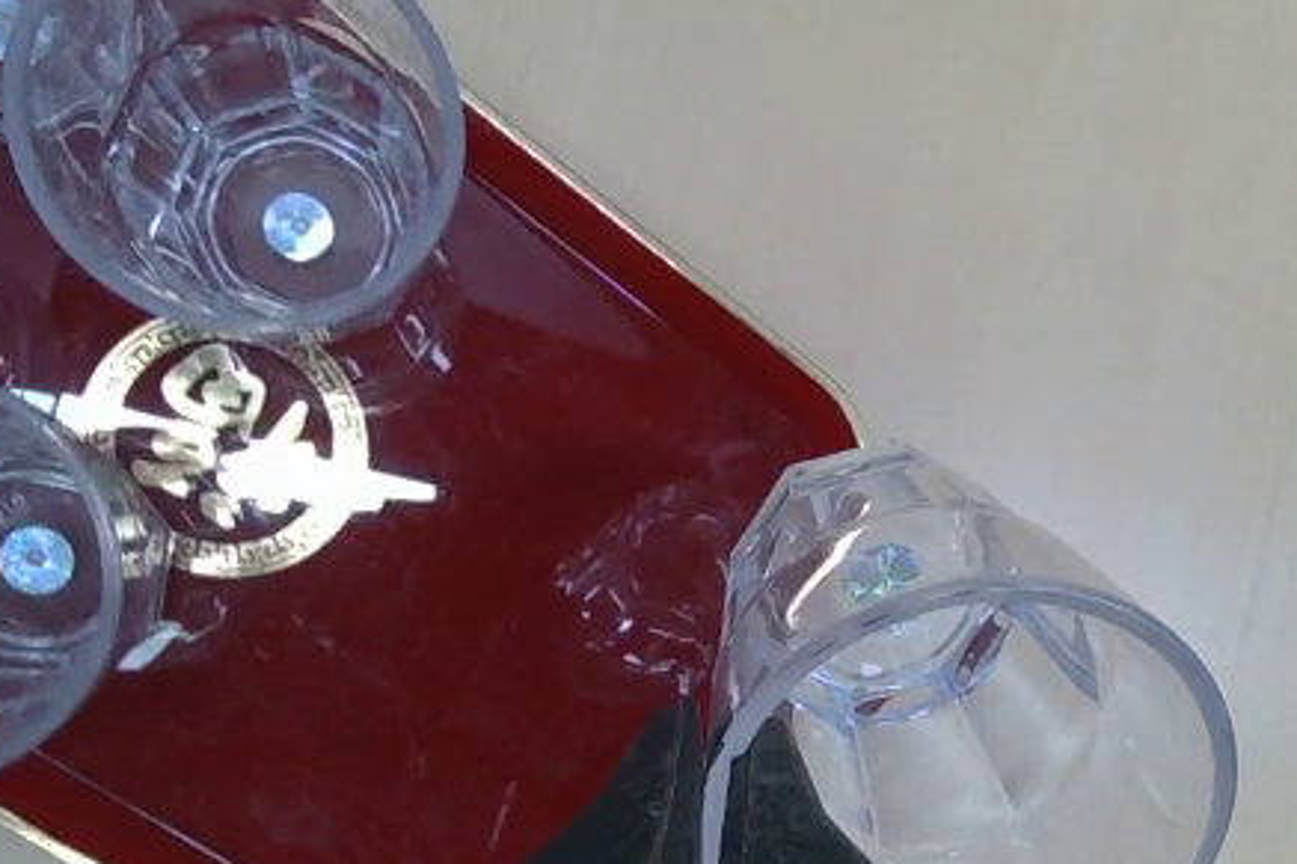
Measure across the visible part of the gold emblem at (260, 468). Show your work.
Real size ~ 5.6 cm
Endpoints: (146, 325), (322, 546)
Size in the image = sqrt((322 - 146)**2 + (546 - 325)**2) = 283 px
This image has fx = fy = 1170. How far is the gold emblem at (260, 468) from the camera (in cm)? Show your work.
Distance = focal length * real size / size in the image = 1170 * 5.6 / 283 = 23.2 cm
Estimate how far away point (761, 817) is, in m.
0.10
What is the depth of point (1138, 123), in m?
0.29
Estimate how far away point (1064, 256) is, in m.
0.28
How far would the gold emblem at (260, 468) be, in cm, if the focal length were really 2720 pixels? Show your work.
Distance = focal length * real size / size in the image = 2720 * 5.6 / 283 = 53.8 cm
